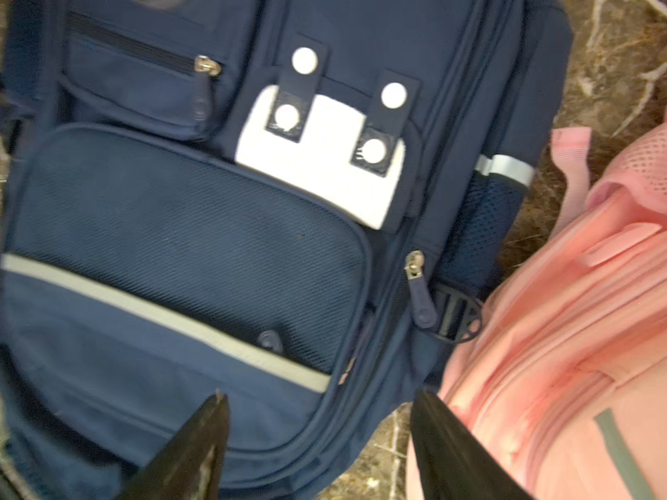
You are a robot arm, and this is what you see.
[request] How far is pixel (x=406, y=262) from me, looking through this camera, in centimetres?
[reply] 17.7
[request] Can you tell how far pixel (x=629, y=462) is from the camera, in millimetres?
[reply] 152
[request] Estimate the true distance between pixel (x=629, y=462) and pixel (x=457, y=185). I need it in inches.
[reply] 6.3
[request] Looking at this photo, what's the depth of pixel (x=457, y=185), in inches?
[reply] 7.0
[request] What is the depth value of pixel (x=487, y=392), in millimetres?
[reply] 173
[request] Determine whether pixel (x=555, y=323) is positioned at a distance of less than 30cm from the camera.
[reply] Yes.
